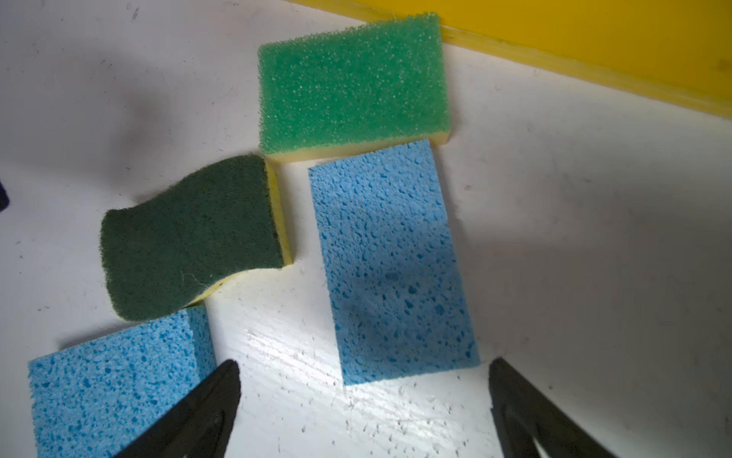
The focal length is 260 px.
Scanning this photo from top to bottom, which of the blue sponge at pixel (395, 285) or the green sponge at pixel (354, 86) do you reach last? the blue sponge
If the photo is revealed on screen with a downward wipe, which of the green sponge at pixel (354, 86) or the blue sponge at pixel (395, 285) shows up first? the green sponge
